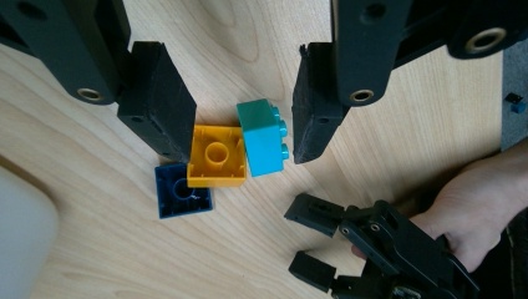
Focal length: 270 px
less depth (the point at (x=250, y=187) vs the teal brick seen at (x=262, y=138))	the teal brick seen at (x=262, y=138)
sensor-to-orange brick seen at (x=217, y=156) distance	6 inches
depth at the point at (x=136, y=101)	3 inches
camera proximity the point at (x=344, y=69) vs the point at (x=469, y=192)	the point at (x=344, y=69)
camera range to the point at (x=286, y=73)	6 inches
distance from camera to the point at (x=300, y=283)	12 inches
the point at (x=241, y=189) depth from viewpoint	8 inches
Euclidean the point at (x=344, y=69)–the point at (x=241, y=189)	6 inches
